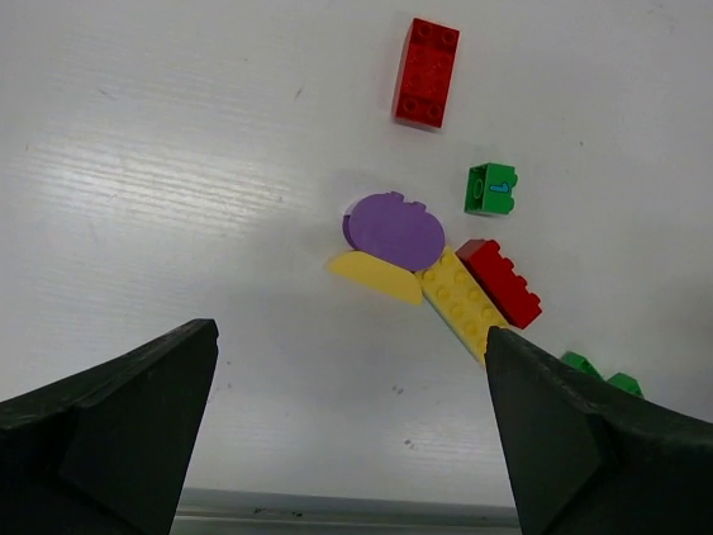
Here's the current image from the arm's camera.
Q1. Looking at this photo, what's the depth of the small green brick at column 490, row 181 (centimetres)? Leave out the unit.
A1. 31.9

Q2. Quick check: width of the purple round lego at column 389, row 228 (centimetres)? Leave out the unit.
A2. 3.8

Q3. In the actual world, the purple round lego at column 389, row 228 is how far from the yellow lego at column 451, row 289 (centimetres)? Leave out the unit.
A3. 6.2

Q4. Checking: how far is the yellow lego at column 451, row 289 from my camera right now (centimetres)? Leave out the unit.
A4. 33.4

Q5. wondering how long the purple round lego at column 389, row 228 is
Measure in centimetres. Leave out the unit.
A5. 6.3

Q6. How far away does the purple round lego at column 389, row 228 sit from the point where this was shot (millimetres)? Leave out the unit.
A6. 310

